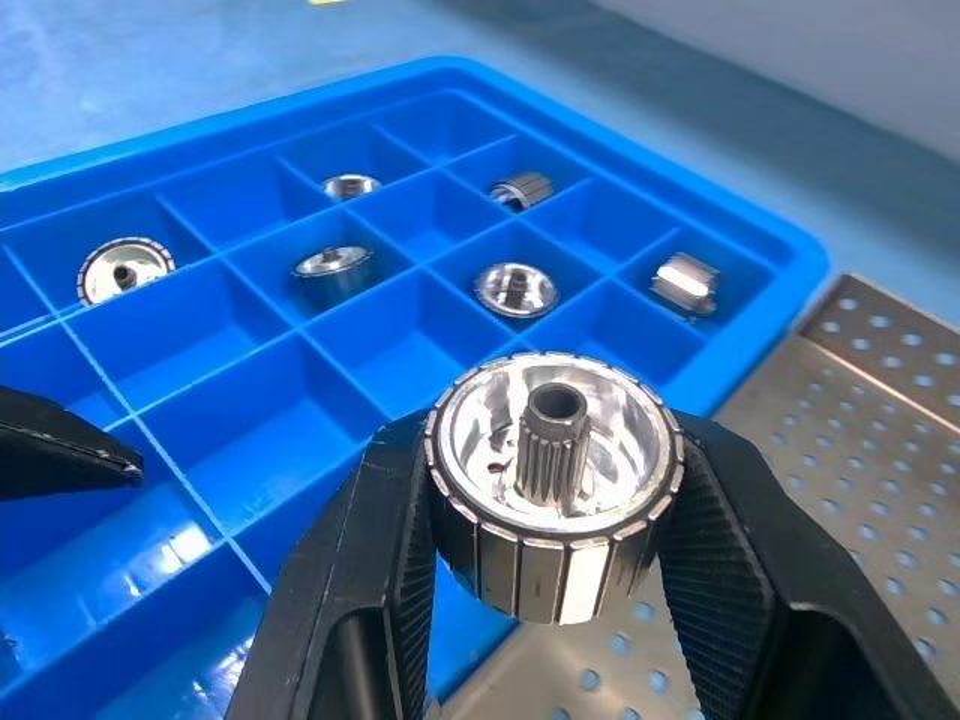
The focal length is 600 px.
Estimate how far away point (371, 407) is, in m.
0.202
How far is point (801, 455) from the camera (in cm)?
24.2
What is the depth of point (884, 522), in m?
0.227
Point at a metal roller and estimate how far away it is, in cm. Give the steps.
Pixel: (548, 482)
Opposite edges: (553, 353), (553, 623)
Span in pixels = 623 - 353 = 270 px
Real span ≈ 3.8 cm
Distance = focal length * real span / span in pixels = 600 * 3.8 / 270 = 8.4 cm
